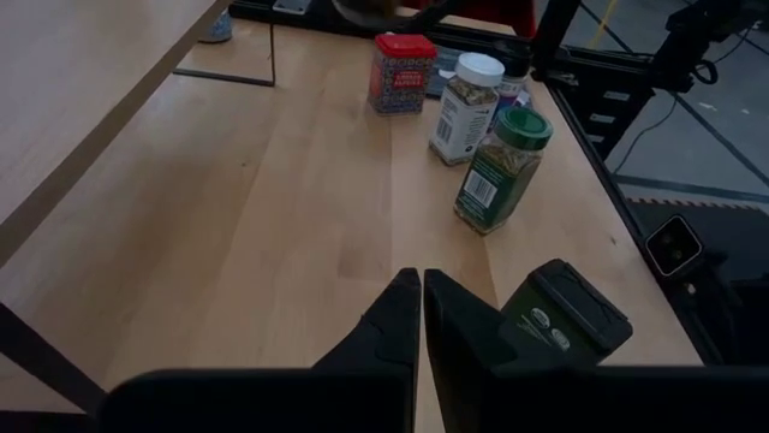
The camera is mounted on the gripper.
Prompt: Quick check: width of the green-lidded jar at x=511, y=149? I need it in centimetres.
Response: 4.9 centimeters

Prompt: Guess the length of the green-lidded jar at x=511, y=149. I need it in centimetres.
Response: 11.0 centimeters

Prompt: Need the farther of the white-capped jar at x=469, y=98 and the green-lidded jar at x=511, y=149 from the camera.
Response: The white-capped jar

